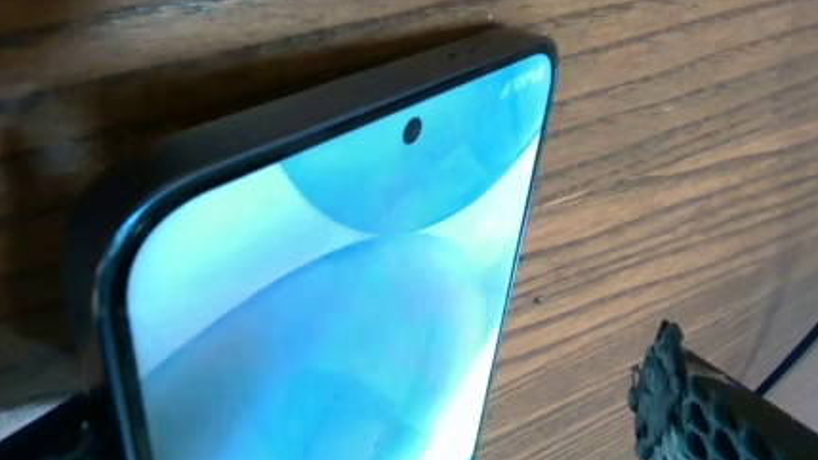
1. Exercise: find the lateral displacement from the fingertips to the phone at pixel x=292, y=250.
Left by 0.6 in
